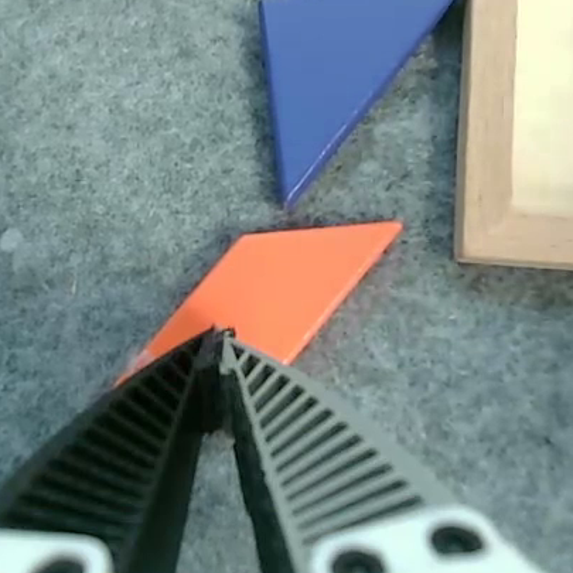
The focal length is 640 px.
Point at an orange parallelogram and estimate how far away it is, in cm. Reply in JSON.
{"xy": [278, 289], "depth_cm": 13.1}
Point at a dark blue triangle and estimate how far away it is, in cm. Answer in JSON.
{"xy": [334, 57], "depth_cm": 13.9}
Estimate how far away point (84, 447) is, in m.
0.092
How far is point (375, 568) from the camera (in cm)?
7.1
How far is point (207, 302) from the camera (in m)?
0.133
